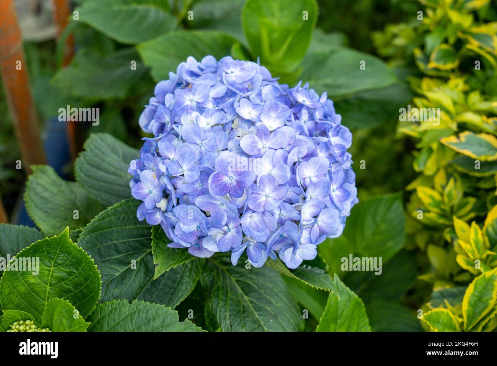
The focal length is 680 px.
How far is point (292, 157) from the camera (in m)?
0.462
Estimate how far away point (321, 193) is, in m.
0.462
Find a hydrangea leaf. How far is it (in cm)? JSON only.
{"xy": [133, 259], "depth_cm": 51.8}
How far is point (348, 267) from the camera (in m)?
0.675
